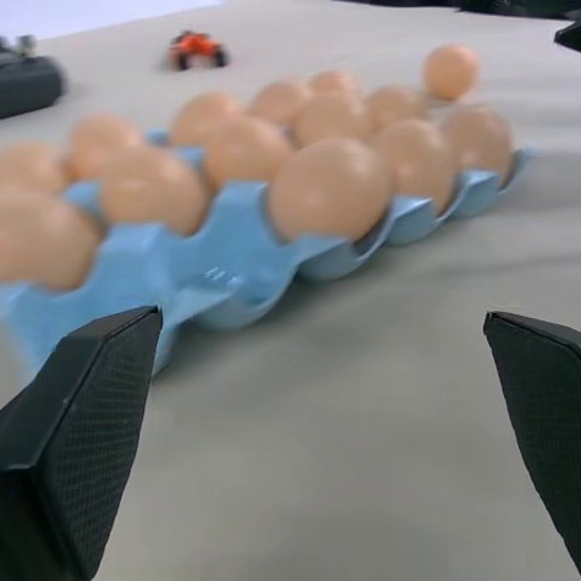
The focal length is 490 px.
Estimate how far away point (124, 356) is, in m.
0.082
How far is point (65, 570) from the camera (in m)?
0.064
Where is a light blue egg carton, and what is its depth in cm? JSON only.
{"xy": [219, 278], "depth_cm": 19.1}
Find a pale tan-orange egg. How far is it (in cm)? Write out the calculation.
Location: (415, 149)
Endpoints: (399, 122), (443, 211)
Span in the image = sqrt((443 - 399)^2 + (211 - 122)^2) = 99 px
Real span ≈ 4.4 cm
Depth = focal length * real span / span in the image = 490 * 4.4 / 99 = 21.8 cm
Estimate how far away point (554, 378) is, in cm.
7.8
